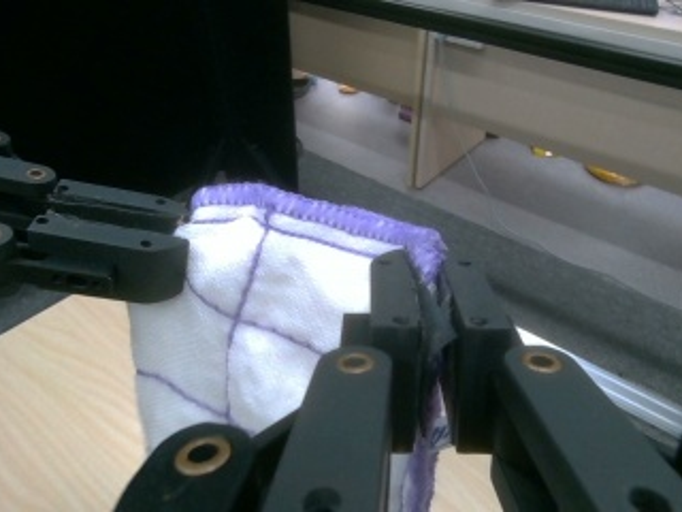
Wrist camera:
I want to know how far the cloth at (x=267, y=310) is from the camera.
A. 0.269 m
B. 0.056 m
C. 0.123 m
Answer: C
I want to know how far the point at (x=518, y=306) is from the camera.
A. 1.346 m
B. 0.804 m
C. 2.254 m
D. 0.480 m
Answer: A
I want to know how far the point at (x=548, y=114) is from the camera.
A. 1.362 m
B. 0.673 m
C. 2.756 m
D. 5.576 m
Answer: A
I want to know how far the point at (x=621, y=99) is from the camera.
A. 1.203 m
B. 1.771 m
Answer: A
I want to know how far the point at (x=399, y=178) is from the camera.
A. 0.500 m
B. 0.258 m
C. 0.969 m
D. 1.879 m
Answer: D
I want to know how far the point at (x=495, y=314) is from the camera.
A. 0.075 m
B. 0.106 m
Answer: A
